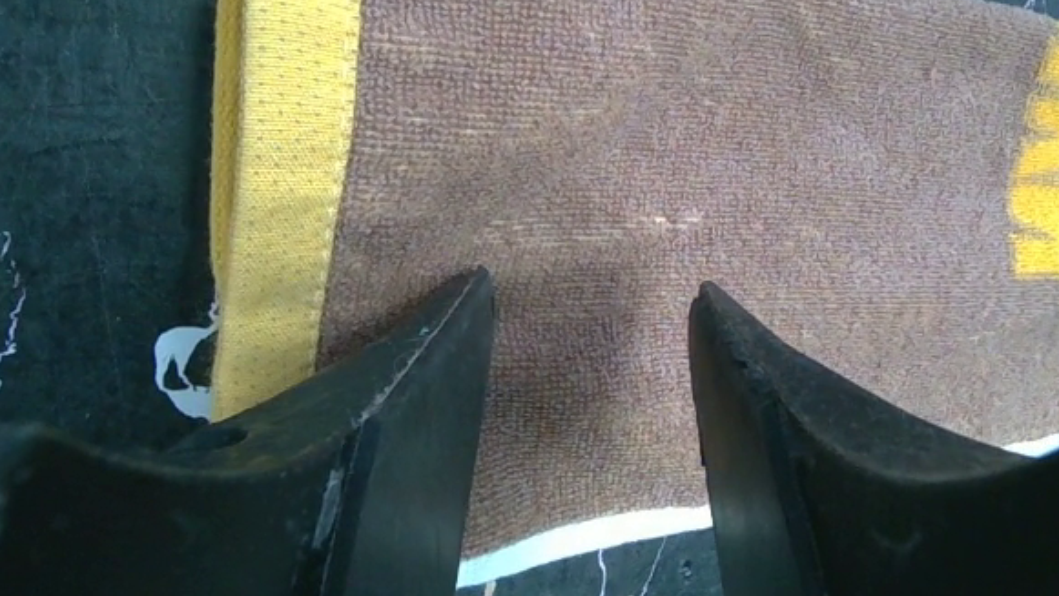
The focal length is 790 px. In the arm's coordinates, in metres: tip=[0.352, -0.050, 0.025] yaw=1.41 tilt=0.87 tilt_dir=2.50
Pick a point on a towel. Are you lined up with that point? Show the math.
Towel: at (1041, 219)
Spot straight below the gripper: (576, 296)
Gap right in the image ≈ 0.142 m
Gap up in the image ≈ 0.005 m
Image right, in the arm's axes = (cos(yaw), sin(yaw)) = (cos(1.41), sin(1.41)) = (0.160, 0.987)
Image up, in the arm's axes = (-sin(yaw), cos(yaw)) = (-0.987, 0.160)
Move = gap right × image right + gap up × image up = 0.142 × (0.160, 0.987) + 0.005 × (-0.987, 0.160) = (0.018, 0.141) m
Goal = tip + move = (0.352, -0.050) + (0.018, 0.141) = (0.370, 0.091) m
Distance to move = √(0.018² + 0.141²) = 0.142 m
Lined up (within 0.02 m)? 0.142 ≥ 0.02, so no
